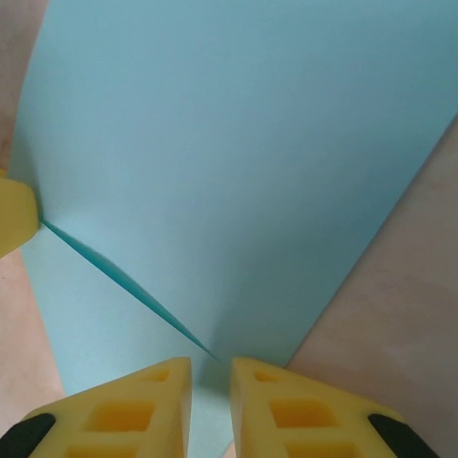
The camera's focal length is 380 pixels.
| TCP to the thin turquoise-blue paper seen at x=226, y=147 along tool axis | 2 centimeters |
| wrist-cam vertical offset from the tool axis to the thin turquoise-blue paper seen at x=226, y=147 | Up: 5 centimeters |
